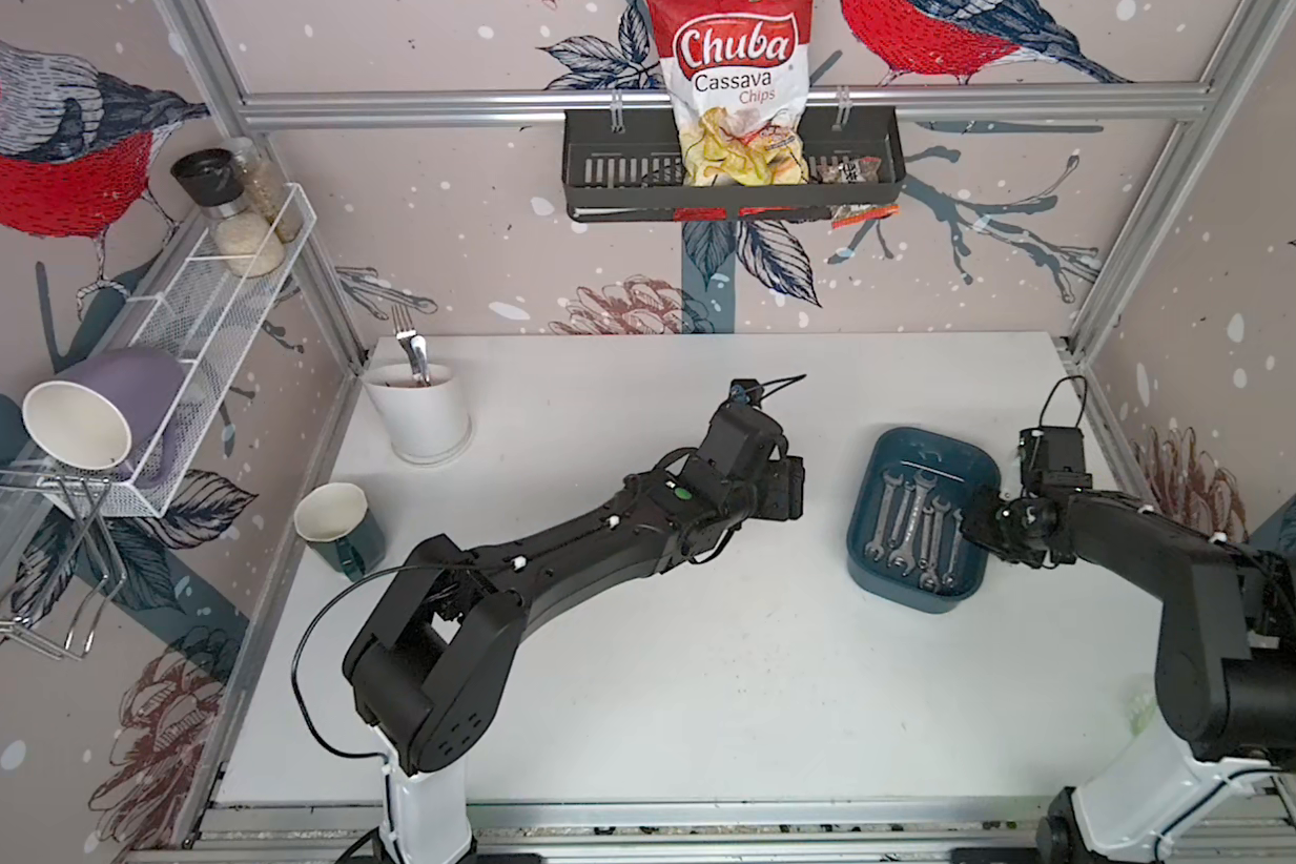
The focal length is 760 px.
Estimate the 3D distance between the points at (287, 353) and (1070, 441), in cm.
103.1
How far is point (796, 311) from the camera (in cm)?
124.9
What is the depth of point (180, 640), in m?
0.868
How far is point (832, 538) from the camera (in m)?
1.021
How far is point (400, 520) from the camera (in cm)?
104.4
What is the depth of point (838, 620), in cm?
93.9
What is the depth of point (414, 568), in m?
0.504
